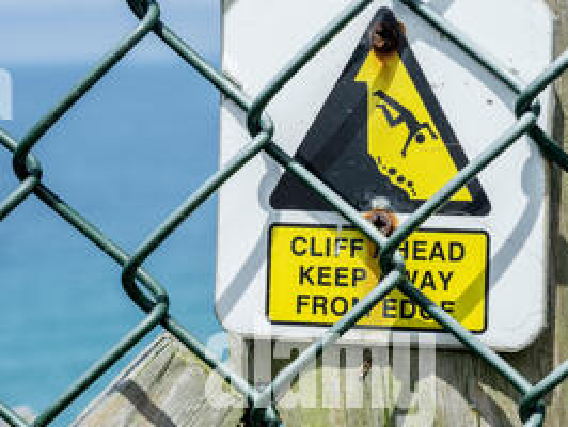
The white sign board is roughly 98 millimeters across.
